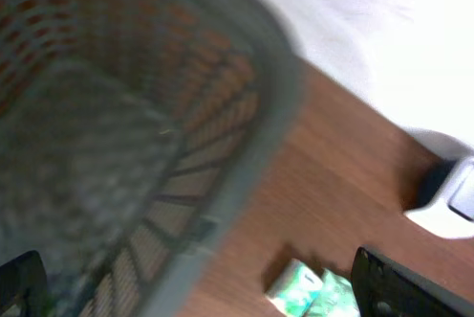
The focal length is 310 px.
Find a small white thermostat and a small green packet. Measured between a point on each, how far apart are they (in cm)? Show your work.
Small white thermostat: at (462, 192), depth ~ 49.7 cm
Small green packet: at (293, 291), depth ~ 45.2 cm
Offset across the image ~ 31.9 cm
Depth offset = 49.7 - 45.2 = 4.5 cm
Distance = sqrt(offset across the image**2 + depth offset**2) = sqrt(31.9**2 + 4.5**2) = 32.2 cm
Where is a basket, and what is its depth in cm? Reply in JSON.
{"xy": [96, 98], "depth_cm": 43.6}
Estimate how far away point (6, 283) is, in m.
0.078
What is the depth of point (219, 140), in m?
0.299
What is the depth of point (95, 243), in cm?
40.5
